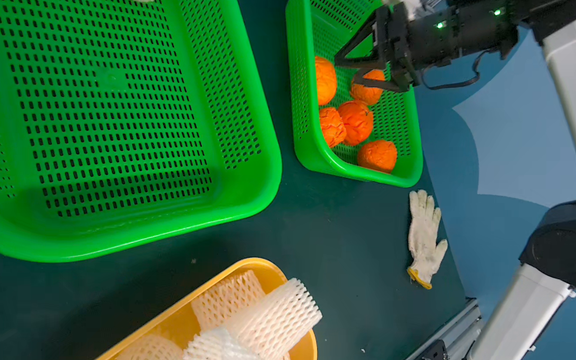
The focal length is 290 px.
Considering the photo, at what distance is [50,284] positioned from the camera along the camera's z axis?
0.903 ft

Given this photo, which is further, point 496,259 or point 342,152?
point 496,259

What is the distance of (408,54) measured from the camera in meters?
0.347

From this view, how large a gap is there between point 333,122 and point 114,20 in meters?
0.303

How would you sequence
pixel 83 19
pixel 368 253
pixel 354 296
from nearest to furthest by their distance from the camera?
pixel 83 19 → pixel 354 296 → pixel 368 253

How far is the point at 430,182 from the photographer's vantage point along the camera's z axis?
714 millimetres

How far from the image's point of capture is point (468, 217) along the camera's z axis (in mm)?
704

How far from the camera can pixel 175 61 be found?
1.295ft

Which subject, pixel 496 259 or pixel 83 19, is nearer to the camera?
pixel 83 19

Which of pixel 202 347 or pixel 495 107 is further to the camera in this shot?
pixel 495 107

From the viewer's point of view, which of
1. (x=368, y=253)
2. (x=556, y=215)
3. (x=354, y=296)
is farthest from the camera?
(x=368, y=253)

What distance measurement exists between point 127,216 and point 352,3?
52.8 centimetres

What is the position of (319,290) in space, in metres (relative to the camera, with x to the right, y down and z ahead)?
(0.050, 0.162, 0.441)

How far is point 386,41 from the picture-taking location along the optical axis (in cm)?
35.3

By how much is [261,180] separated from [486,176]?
60.8cm

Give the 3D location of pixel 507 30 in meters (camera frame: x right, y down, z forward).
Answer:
(0.232, -0.146, 0.308)

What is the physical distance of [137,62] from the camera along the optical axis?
0.367m

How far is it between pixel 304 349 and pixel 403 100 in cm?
44.3

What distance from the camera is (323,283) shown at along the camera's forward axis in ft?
1.471

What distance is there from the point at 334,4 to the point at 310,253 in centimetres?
43.7

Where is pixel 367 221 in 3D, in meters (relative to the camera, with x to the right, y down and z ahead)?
(0.152, 0.075, 0.541)

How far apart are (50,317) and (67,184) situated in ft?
0.381

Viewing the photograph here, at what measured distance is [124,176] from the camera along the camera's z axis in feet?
1.074
